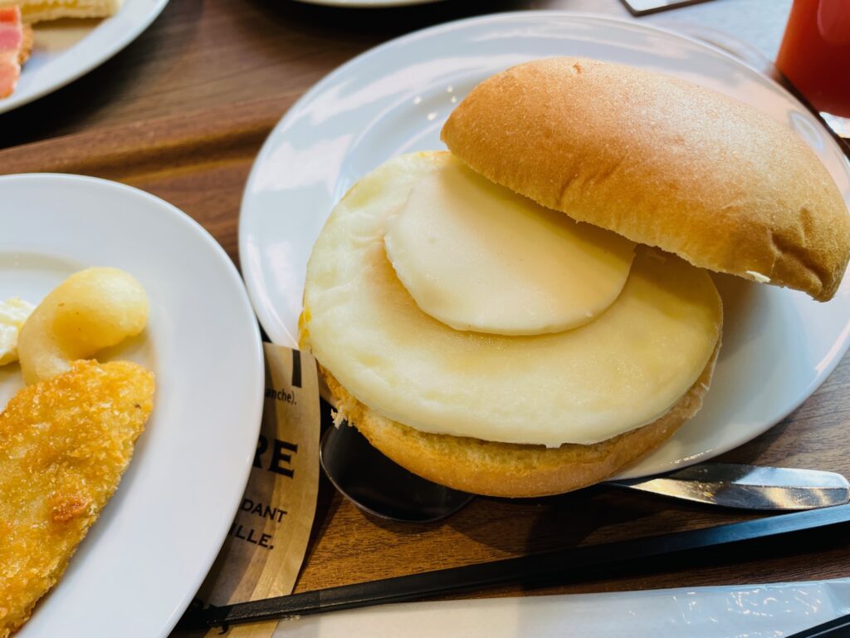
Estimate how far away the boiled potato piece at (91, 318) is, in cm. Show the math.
Edges: (17, 352), (145, 290)
Physical span ≈ 4.1 cm
Apparent span = √((145 - 17)² + (352 - 290)²) = 142 px
Focal length ≈ 690 px
Depth = focal length × physical span / apparent span = 690 × 4.1 / 142 = 19.9 cm
